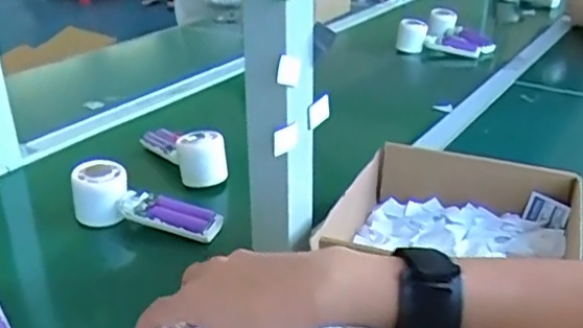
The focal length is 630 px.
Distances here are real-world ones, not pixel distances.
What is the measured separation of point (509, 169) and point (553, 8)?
121.7cm

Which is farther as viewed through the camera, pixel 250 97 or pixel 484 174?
pixel 484 174

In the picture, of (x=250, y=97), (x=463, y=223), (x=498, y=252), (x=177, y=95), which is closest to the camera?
(x=250, y=97)

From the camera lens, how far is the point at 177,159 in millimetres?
759

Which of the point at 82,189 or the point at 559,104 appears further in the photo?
the point at 559,104

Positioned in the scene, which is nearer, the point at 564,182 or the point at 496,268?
the point at 496,268

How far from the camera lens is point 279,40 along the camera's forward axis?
0.455m

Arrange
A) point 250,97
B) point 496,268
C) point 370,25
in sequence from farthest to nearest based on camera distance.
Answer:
point 370,25 → point 250,97 → point 496,268

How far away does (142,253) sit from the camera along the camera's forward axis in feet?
2.247

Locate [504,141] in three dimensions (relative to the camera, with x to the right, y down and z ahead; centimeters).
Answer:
(38.6, -4.1, 113.6)

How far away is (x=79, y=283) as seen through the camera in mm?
920

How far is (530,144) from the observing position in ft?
3.764

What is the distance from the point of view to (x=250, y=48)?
473 millimetres

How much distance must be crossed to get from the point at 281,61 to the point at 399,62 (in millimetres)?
930

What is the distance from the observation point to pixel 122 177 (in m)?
0.672

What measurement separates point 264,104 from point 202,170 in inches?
10.32

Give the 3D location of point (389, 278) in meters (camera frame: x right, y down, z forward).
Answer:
(0.054, 0.063, 0.346)

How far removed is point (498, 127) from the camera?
3.590 feet

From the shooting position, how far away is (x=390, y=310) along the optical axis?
0.347 metres

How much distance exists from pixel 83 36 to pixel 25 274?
1.098 m

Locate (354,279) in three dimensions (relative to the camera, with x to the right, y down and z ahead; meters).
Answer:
(0.035, 0.064, 0.346)

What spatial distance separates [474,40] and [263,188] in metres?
0.883

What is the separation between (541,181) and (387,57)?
79.3cm
